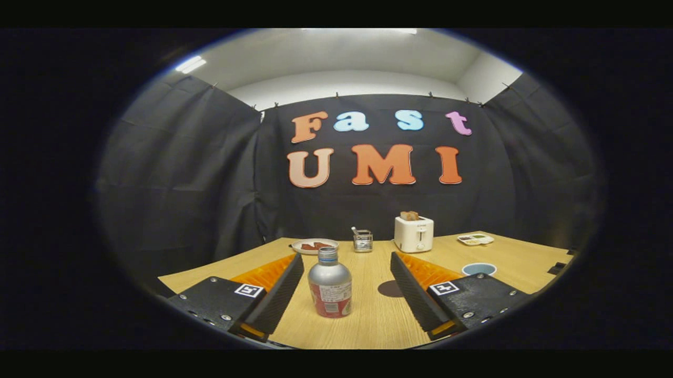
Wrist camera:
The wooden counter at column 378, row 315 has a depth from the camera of 26.0 centimetres.
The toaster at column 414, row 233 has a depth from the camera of 57.8 centimetres.
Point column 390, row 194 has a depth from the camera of 92.7 centimetres.
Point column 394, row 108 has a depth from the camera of 97.1 centimetres.
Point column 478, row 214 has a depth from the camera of 77.0 centimetres.
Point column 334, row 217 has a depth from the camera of 101.0 centimetres.
